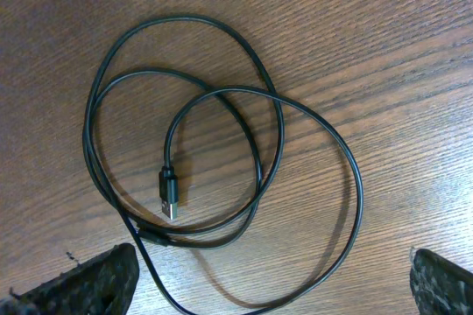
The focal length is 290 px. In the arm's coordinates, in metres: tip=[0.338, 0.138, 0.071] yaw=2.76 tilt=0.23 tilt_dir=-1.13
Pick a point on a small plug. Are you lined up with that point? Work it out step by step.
Small plug: at (167, 178)
Spot straight below the gripper: (300, 180)
Offset right in the picture ≈ -0.082 m
Offset up in the picture ≈ -0.002 m
Picture right, in the arm's axes = (cos(yaw), sin(yaw)) = (cos(2.76), sin(2.76)) = (-0.928, 0.372)
Picture up, in the arm's axes = (-sin(yaw), cos(yaw)) = (-0.372, -0.928)
Move = offset right × picture right + offset up × picture up = -0.082 × (-0.928, 0.372) + (-0.002) × (-0.372, -0.928) = (0.077, -0.029) m
New position = tip + move = (0.338, 0.138) + (0.077, -0.029) = (0.415, 0.109) m
Length of the move = √(0.077² + (-0.029)²) = 0.082 m
Lined up (within 0.02 m)? 0.082 ≥ 0.02, so no
